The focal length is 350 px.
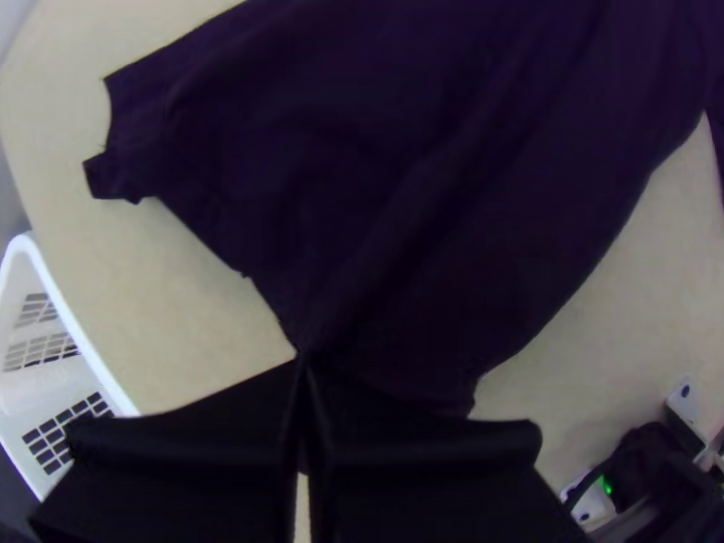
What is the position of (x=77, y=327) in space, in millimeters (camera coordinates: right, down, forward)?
(-215, 43, 198)

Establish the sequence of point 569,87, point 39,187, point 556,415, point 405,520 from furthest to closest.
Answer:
1. point 39,187
2. point 556,415
3. point 569,87
4. point 405,520

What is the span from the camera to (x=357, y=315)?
144 mm

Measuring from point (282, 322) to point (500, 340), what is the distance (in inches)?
4.14

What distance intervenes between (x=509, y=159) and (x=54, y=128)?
1.031ft

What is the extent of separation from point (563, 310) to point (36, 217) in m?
0.375

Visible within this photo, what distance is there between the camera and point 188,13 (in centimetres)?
15.1

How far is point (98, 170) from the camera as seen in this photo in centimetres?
15.7

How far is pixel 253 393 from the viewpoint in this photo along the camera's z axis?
0.222 feet

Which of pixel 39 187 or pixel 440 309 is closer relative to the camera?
pixel 440 309

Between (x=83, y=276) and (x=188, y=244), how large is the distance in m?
0.105

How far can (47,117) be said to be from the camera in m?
0.177

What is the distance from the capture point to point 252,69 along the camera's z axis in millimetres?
134

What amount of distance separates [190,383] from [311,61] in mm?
191

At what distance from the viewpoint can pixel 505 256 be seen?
141 mm

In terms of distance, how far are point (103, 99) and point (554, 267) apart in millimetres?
288

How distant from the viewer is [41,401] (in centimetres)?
36.2

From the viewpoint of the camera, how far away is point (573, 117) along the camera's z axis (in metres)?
0.132

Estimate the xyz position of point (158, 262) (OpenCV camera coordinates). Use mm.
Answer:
(-117, -5, 176)

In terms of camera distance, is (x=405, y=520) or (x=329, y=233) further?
(x=329, y=233)

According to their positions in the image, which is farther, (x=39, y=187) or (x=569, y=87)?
(x=39, y=187)

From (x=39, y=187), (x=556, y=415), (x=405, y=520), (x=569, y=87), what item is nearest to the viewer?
(x=405, y=520)

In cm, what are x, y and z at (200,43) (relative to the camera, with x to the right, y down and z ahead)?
(-8.3, -12.9, 14.8)
